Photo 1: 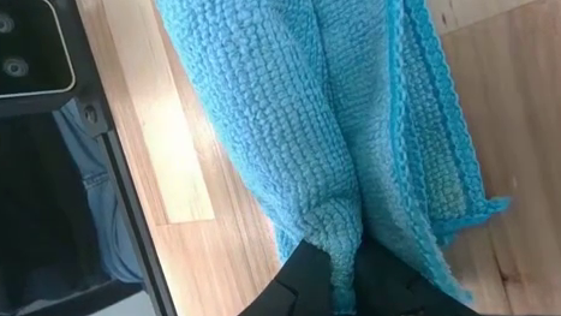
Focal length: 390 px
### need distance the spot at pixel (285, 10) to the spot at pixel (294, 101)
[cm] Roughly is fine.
2 centimetres

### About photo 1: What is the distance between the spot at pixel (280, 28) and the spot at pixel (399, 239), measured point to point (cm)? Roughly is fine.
6 centimetres

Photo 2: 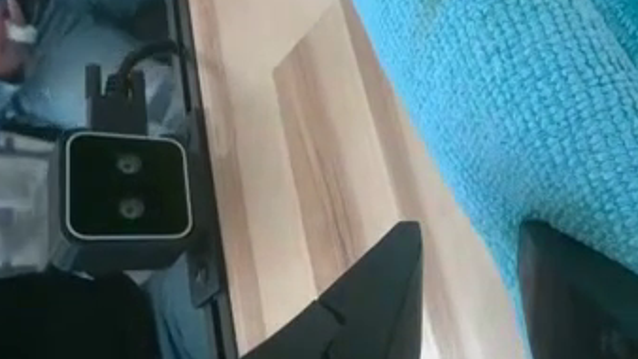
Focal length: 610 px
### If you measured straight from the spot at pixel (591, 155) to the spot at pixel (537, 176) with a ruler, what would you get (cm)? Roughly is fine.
1 centimetre

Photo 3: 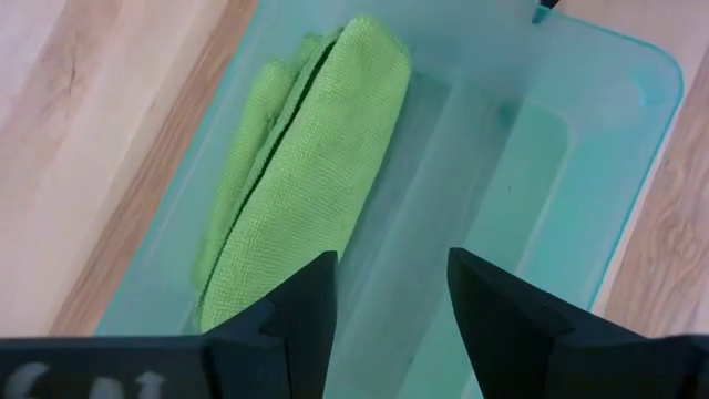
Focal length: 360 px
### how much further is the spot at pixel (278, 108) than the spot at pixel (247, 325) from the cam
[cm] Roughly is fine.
11 centimetres

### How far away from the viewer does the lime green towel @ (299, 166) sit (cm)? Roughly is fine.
16 centimetres

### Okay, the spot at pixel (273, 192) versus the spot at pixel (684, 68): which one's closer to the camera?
the spot at pixel (273, 192)

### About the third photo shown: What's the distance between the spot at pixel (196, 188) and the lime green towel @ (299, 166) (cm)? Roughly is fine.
9 centimetres

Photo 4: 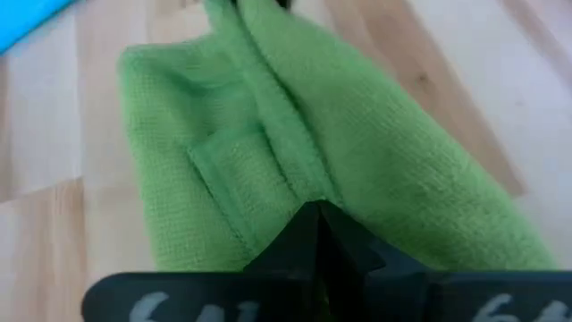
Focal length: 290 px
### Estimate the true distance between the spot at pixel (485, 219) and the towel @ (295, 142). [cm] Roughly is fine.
7 centimetres

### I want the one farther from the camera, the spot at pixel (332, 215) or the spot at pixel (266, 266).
the spot at pixel (332, 215)

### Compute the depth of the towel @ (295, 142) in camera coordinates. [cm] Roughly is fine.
11 centimetres

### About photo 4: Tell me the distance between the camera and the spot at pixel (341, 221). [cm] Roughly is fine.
9 centimetres

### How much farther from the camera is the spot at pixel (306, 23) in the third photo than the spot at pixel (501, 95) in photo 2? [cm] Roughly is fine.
12 centimetres

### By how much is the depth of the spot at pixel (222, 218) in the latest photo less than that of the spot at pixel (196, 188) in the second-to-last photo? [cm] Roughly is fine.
11 centimetres

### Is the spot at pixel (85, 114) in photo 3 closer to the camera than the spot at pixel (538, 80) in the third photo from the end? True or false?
false

